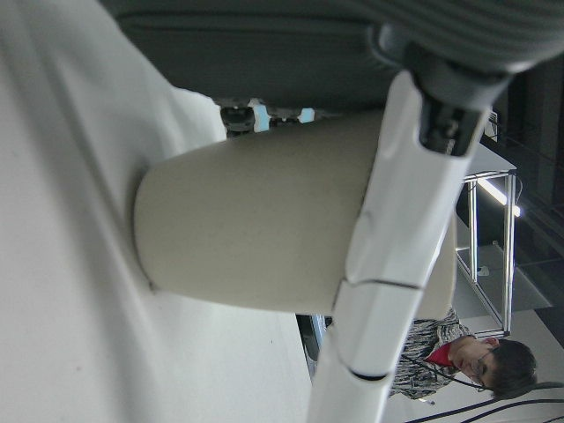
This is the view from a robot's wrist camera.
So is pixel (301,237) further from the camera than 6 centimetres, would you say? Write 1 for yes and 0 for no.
1
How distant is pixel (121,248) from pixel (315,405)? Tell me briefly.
roughly 8.1 centimetres
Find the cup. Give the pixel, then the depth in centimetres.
(256,237), 11.8 centimetres
